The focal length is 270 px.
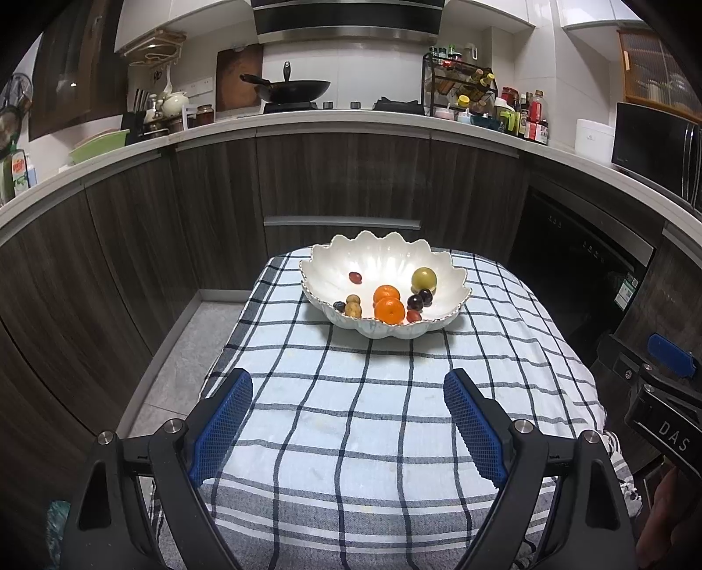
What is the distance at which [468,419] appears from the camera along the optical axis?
0.09m

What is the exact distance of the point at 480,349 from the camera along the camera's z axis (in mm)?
378

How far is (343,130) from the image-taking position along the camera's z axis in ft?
2.44

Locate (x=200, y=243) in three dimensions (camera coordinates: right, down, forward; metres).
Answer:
(-0.622, -0.240, 1.006)

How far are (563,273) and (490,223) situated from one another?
37.4cm

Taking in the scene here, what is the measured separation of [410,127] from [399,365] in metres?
0.76

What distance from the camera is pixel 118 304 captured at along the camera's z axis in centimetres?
61.6

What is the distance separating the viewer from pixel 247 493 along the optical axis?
0.20 metres

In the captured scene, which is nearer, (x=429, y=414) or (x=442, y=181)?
(x=429, y=414)

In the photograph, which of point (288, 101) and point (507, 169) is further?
point (288, 101)

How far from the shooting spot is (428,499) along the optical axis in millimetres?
207

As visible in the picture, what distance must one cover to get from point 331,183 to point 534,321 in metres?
0.74

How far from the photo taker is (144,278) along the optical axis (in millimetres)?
746

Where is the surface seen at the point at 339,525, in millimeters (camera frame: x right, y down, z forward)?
(-7, 212, 188)

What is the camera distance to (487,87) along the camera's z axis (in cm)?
82.5

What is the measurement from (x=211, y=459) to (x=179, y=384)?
1005 mm

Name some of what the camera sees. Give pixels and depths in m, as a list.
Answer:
- fruits (389, 309): 0.388 m
- bowl (334, 263): 0.509 m
- bench (351, 417): 0.292 m
